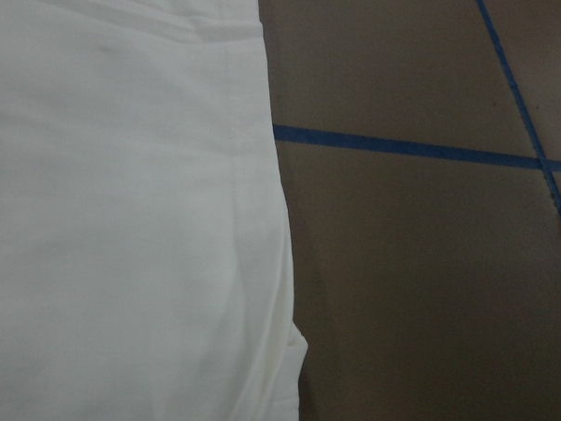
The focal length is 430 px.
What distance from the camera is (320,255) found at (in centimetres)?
21.7

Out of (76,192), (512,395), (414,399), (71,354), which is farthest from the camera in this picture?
(512,395)

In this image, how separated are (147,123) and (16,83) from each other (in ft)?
0.181

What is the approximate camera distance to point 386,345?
212 millimetres

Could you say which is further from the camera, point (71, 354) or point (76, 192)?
point (76, 192)

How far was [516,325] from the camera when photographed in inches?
10.03

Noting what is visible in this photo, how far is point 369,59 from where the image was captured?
30.0cm

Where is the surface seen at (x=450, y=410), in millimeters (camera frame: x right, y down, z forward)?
(84, 99, 213)

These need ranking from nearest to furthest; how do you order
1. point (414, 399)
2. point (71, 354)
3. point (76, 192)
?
point (71, 354) < point (76, 192) < point (414, 399)

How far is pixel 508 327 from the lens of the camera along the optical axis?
0.824 ft

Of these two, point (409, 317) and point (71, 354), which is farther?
point (409, 317)

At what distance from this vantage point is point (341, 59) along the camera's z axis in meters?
0.287

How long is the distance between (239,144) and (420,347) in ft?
0.454

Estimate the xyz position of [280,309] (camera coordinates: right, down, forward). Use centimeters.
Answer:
(0.0, 4.4, 19.4)

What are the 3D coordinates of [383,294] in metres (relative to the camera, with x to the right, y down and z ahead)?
(0.053, 0.043, 0.224)

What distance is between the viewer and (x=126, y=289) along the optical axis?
0.171m

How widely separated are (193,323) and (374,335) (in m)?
0.090

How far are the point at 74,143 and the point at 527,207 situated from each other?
292mm

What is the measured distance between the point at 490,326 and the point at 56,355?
0.721ft

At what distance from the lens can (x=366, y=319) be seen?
213 mm

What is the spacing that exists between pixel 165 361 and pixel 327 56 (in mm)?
210

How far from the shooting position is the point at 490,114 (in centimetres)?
33.5

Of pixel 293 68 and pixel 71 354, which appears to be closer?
pixel 71 354
